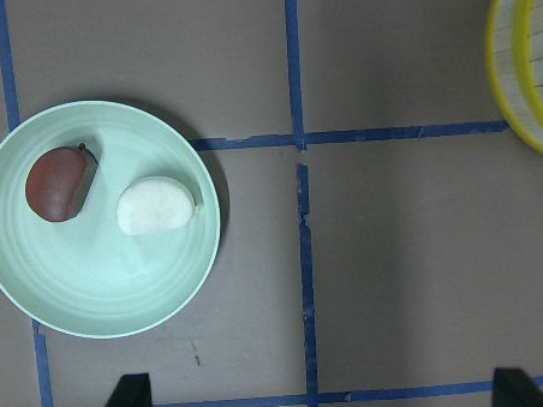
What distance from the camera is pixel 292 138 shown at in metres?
0.479

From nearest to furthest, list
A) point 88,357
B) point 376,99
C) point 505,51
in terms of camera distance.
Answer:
point 505,51 < point 376,99 < point 88,357

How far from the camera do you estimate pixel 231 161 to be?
481mm

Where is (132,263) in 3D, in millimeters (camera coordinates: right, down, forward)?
(-121, 52, 490)

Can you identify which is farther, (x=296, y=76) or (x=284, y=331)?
(x=284, y=331)

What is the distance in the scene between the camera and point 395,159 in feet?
1.588

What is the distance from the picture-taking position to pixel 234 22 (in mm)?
462

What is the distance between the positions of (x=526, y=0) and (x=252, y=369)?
379mm

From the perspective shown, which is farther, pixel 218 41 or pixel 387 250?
pixel 387 250

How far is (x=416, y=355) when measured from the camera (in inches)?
20.25

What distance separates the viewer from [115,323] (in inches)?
19.13

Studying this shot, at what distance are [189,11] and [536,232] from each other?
359mm

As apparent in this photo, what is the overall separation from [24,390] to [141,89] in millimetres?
292

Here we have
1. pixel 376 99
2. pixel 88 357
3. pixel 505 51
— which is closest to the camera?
pixel 505 51

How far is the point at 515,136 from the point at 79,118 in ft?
1.221

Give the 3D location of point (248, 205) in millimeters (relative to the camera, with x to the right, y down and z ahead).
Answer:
(-21, 2, 488)

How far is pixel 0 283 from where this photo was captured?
1.523 feet

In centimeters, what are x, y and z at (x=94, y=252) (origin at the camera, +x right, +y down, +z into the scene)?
(-15.4, 4.3, 48.7)

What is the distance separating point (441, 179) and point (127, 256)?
0.282m

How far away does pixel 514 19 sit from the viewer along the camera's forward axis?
0.418 meters

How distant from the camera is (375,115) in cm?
47.7

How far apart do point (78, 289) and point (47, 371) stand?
3.34 inches

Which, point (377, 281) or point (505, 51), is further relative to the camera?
point (377, 281)
